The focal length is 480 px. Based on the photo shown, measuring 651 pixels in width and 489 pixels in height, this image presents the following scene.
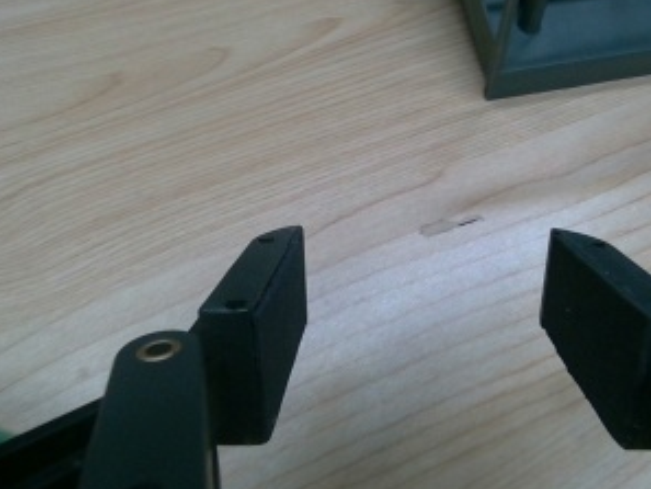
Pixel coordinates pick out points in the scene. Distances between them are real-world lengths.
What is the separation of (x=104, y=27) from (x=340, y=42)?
100 mm

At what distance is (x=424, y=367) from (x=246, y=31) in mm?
158

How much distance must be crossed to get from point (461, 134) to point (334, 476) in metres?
0.12

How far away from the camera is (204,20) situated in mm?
210

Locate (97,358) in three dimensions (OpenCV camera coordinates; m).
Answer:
(-0.060, 0.030, 0.134)

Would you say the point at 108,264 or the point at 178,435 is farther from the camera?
the point at 108,264

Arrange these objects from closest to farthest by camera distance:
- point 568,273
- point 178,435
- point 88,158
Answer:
point 178,435 < point 568,273 < point 88,158

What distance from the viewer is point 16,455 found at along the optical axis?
65 mm

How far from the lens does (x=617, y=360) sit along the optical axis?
7.0cm

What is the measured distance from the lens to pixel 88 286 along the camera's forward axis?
0.15 meters

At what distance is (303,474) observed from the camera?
0.12 metres

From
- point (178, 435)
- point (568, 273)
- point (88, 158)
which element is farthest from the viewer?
point (88, 158)

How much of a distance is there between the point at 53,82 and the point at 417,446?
186 millimetres

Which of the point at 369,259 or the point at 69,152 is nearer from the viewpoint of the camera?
the point at 369,259

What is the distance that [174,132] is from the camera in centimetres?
17.6

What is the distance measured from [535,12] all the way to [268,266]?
14.9 cm

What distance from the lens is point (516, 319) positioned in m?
0.13

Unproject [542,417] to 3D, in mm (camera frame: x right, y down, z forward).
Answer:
(56, 45, 117)

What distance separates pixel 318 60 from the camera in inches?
7.64

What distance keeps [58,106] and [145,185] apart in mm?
55

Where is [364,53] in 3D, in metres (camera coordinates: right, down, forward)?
(0.017, -0.079, 0.195)

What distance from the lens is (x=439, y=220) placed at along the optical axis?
15.1 centimetres
